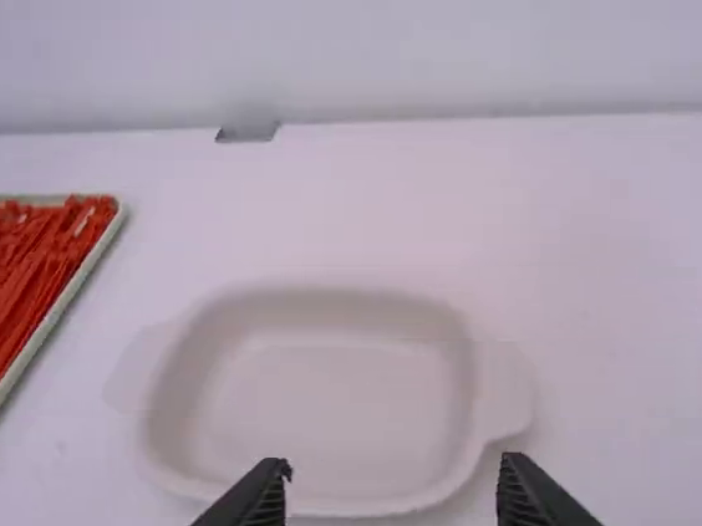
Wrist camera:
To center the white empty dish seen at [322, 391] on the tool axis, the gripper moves 5 cm to the left and 11 cm down.
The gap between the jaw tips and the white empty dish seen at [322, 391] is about 22 cm.
